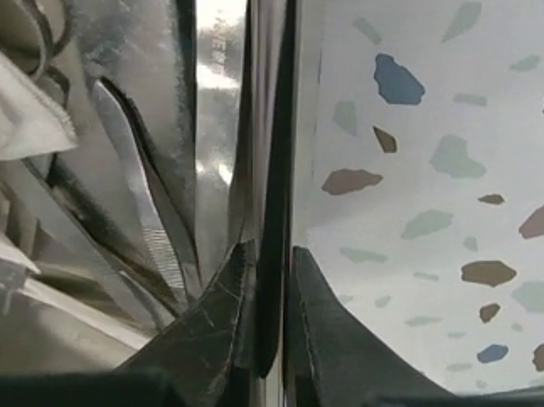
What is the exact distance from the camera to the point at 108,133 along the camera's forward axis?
188 millimetres

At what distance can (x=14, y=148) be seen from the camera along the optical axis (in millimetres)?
186

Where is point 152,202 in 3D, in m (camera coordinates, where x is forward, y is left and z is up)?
(0.198, 0.036, 0.000)

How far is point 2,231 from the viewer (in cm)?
21.8

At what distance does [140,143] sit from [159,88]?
20 millimetres

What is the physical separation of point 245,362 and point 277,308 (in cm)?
3.5

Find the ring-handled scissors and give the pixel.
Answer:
[17,5]

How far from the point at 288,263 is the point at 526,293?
173mm

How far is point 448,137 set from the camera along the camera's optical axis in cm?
21.6

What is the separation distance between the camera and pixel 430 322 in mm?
287

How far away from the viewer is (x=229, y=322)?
9.9 centimetres

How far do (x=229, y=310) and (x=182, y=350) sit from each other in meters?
0.017

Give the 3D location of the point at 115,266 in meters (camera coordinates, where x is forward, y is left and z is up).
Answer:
(0.221, 0.052, -0.021)

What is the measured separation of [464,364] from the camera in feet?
1.010

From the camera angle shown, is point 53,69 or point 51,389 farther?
point 53,69

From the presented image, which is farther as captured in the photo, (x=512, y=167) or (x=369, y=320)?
(x=369, y=320)

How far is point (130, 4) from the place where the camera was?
16.4 centimetres

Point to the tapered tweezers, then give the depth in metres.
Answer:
(145, 182), 0.194 metres

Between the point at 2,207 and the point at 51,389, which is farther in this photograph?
the point at 2,207
